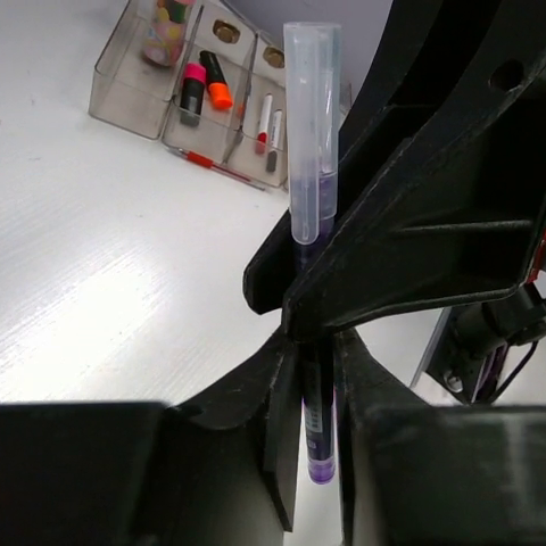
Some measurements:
Input: Am I, at my fingertips, closer than 50 mm to the blue pen?
Output: No.
